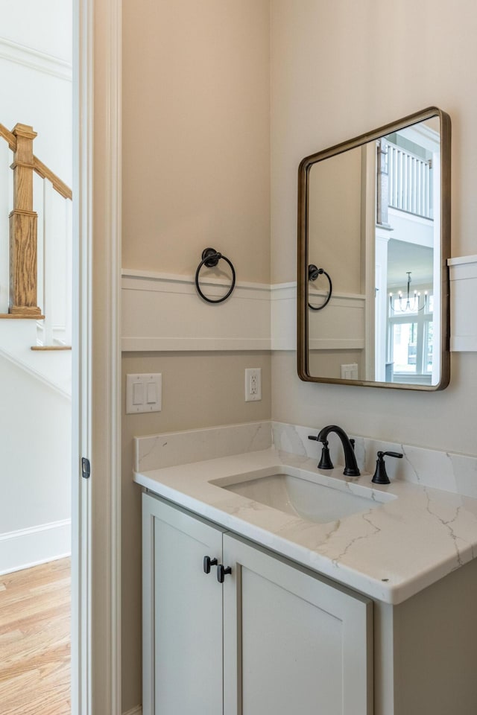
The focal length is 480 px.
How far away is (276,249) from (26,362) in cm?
172

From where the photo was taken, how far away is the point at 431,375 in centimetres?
127

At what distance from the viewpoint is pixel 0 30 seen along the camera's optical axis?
114 inches

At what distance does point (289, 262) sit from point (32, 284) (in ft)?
5.63

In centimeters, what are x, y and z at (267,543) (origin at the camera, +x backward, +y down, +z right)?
(-98, 38, 6)

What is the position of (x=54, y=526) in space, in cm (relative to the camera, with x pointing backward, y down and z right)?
(-281, 99, -108)

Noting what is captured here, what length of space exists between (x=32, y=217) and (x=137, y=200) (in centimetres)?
160

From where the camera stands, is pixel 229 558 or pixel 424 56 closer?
pixel 229 558

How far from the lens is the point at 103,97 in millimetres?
1355

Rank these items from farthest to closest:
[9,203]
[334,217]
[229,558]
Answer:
[9,203], [334,217], [229,558]

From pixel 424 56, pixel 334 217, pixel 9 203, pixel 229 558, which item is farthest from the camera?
pixel 9 203

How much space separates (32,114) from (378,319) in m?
2.75

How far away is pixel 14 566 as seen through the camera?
2.68 m

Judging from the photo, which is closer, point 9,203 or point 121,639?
point 121,639

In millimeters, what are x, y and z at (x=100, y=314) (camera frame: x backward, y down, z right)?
(-1357, -121, -392)

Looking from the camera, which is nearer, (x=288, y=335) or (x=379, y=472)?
(x=379, y=472)

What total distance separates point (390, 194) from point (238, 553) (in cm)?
105

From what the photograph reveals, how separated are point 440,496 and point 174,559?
720 mm

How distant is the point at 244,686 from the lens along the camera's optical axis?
42.0 inches

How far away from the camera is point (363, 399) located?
147 centimetres

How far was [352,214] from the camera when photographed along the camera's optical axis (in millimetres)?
1479

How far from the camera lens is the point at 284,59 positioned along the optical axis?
5.64 ft

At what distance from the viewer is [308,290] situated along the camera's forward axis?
1.61m
